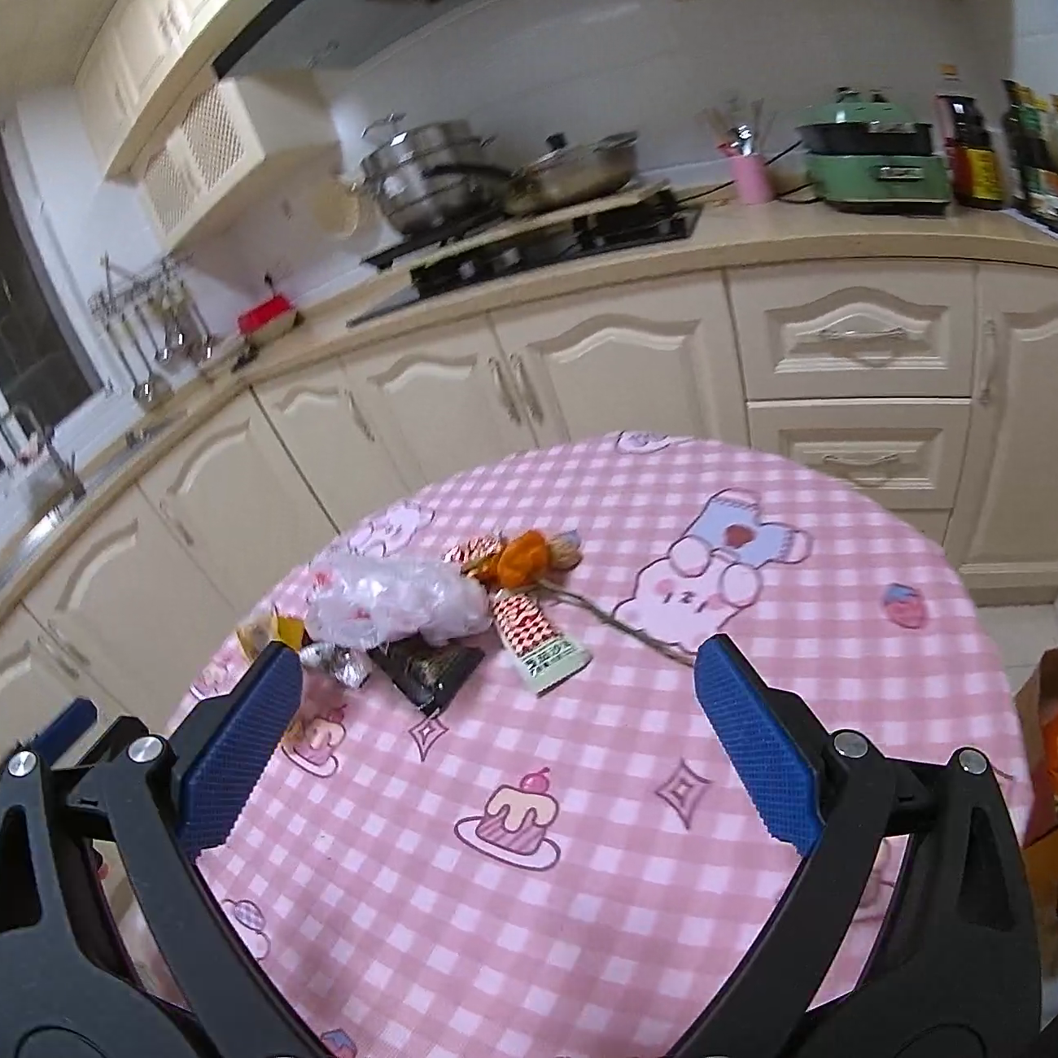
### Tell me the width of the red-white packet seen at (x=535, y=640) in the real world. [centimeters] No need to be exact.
3 centimeters

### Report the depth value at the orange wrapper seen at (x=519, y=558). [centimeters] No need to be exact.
30 centimeters

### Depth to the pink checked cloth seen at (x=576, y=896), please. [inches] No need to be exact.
6 inches

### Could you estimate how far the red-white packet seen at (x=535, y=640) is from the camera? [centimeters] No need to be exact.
28 centimeters

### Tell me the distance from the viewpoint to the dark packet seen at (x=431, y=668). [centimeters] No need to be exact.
28 centimeters

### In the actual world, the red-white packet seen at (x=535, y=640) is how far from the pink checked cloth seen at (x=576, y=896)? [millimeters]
145 millimeters

